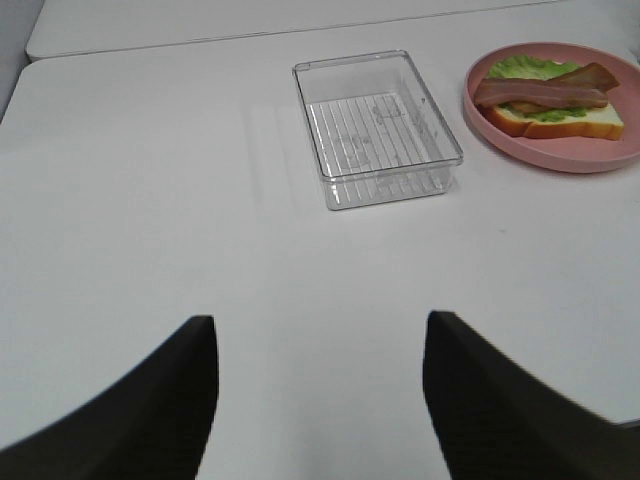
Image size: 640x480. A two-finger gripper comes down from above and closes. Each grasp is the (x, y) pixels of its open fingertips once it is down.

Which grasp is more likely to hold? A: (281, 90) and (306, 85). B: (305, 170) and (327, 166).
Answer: B

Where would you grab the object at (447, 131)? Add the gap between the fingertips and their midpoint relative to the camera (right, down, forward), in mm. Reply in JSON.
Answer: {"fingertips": [[398, 116], [447, 115]], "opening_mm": 53, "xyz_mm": [113, -111, 535]}

